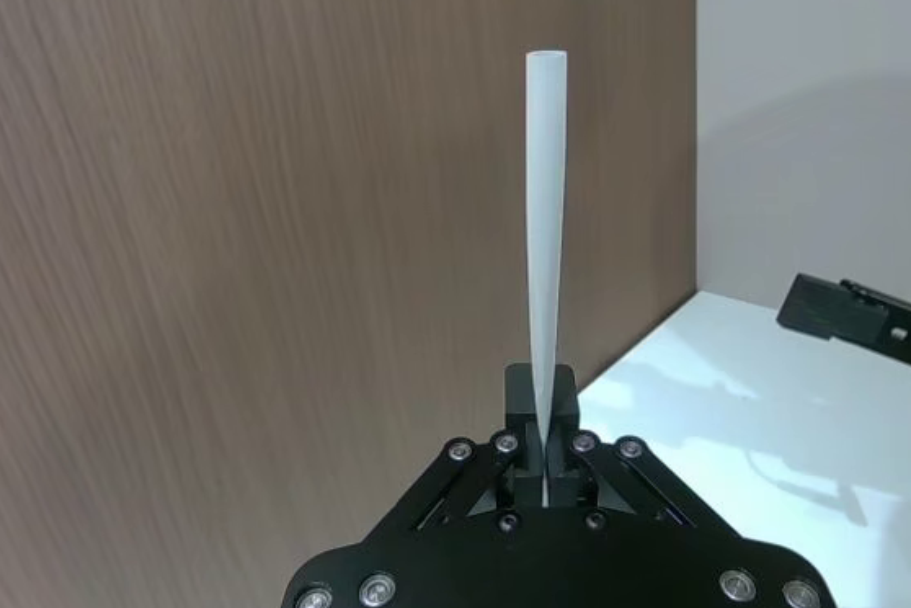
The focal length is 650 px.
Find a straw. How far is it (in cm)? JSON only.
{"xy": [546, 224], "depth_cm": 14.4}
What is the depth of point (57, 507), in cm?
30.2
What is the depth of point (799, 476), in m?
0.50
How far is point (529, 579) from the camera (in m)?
0.10
